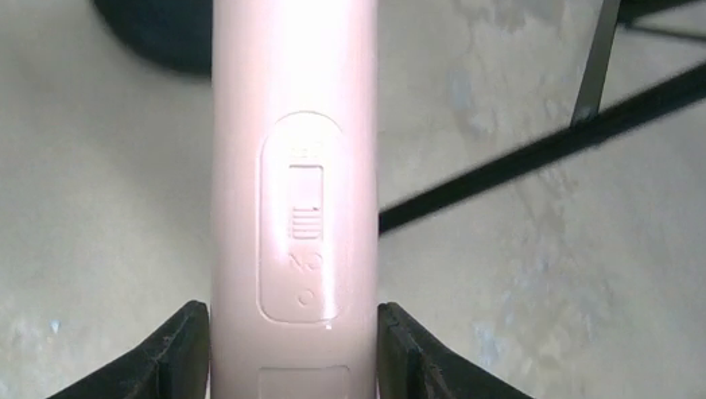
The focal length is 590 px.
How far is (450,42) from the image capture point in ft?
1.160

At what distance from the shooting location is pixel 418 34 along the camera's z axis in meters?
0.347

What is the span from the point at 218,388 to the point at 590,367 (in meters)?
0.354

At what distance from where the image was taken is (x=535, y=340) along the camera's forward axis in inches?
15.19

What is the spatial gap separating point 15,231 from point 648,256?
15.43 inches

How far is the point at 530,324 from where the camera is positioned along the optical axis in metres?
0.384

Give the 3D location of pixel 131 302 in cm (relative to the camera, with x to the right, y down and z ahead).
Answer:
(-12.0, 5.6, 30.4)

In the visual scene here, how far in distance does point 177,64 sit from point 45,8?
0.069 meters

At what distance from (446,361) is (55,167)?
0.840 feet

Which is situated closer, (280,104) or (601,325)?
(280,104)

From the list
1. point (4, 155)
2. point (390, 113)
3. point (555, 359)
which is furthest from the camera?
point (555, 359)

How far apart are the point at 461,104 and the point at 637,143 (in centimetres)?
12.9

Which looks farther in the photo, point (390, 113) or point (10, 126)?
point (390, 113)

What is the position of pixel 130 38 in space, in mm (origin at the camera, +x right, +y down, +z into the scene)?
(-112, -81, 292)

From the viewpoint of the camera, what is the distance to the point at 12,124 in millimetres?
282

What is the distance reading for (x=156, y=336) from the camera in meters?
0.112

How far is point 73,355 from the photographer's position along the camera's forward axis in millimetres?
296

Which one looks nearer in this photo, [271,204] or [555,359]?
[271,204]

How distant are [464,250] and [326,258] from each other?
0.877 feet

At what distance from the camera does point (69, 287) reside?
294 millimetres

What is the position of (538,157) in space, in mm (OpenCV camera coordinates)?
(75, -17, 251)

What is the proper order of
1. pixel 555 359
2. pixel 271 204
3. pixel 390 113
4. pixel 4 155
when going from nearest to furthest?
pixel 271 204, pixel 4 155, pixel 390 113, pixel 555 359

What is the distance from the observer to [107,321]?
0.300 m
